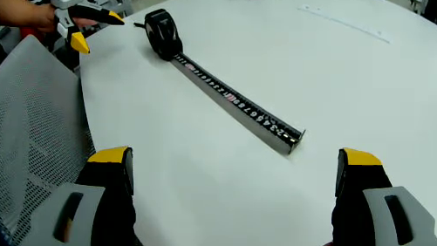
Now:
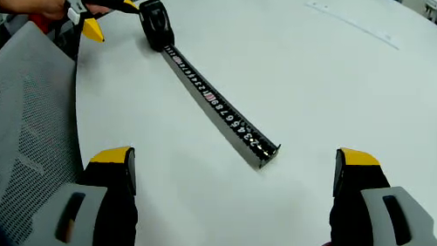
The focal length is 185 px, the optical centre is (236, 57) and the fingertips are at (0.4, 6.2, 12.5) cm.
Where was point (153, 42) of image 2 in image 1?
[162, 51]
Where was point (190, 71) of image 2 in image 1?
[205, 76]
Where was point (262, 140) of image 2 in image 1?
[287, 129]
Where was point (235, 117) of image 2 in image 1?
[258, 112]
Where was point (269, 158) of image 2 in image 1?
[296, 144]
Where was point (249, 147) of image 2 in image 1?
[277, 137]
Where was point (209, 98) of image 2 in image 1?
[230, 98]
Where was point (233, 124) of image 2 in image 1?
[257, 118]
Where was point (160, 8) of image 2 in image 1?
[167, 18]
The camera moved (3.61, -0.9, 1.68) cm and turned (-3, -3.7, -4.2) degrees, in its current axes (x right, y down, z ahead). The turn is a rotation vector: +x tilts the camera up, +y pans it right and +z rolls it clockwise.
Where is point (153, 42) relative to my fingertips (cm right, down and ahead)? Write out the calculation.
In image 1: (162, 51)
Lens distortion: too large to triangulate
Depth ≈ 30.5 cm
Right of the camera ≈ -14.6 cm
Down from the camera ≈ -2.8 cm
From the fingertips = (right, down, depth) − fingertips = (-14.6, -2.8, 30.5) − (0.4, 6.2, 12.5) = (-15.0, -9.0, 18.0) cm
Would the fingertips close on that exact spot? no
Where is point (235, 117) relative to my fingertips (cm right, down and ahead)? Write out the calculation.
In image 1: (258, 112)
Lens distortion: small
Without the rotation = (258, 112) rotated by (3, 3.7, 4.2) degrees = (266, 104)
Disparity in x = 266 − 235 = 31 px
Pixels from centre = 266 − 236 = 30 px
Depth = (focal length × move right − pixels from centre × move ahead) ÷ disparity = (185 × 3.61 − 30 × 1.68) ÷ 31 = (667.85 − 50.4) ÷ 31 = 617.45 ÷ 31 = 19.9 cm
Right of the camera = (x − centre x) × depth ÷ focal length = (235 − 236) × 19.9 ÷ 185 = -0.1 cm
Down from the camera = (y − centre y) × depth ÷ focal length = (117 − 57) × 19.9 ÷ 185 = 6.5 cm
From the fingertips = (right, down, depth) − fingertips = (-0.1, 6.5, 19.9) − (0.4, 6.2, 12.5) = (-0.5, 0.3, 7.4) cm
Would the fingertips close on that exact spot? no
